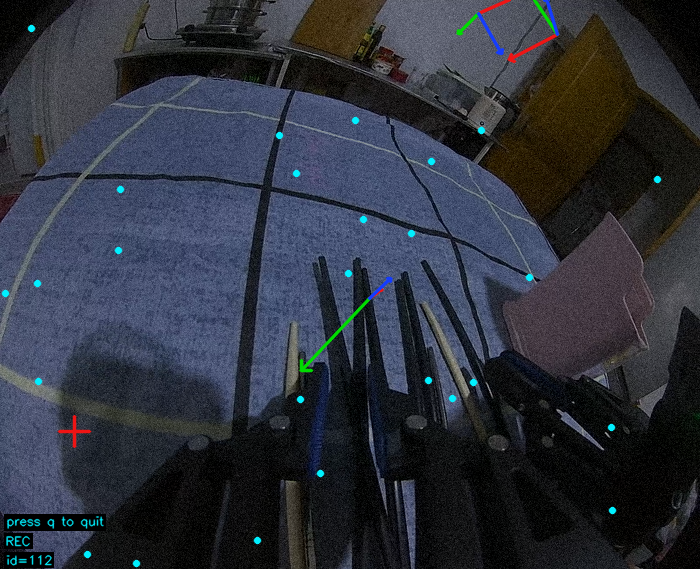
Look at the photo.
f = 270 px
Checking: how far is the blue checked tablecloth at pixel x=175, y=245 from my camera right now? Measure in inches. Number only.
5.0

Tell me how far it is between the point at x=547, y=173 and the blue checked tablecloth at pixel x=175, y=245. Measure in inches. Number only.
77.3

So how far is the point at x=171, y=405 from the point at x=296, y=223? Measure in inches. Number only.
5.2

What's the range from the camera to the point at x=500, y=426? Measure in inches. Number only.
5.9

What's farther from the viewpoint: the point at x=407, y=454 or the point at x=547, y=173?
point at x=547, y=173

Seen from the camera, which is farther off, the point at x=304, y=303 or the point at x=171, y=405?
point at x=304, y=303

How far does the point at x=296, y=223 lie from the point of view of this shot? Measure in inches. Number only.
6.8

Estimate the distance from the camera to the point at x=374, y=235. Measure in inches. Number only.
7.7

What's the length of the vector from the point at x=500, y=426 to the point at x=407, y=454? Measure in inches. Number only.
5.0

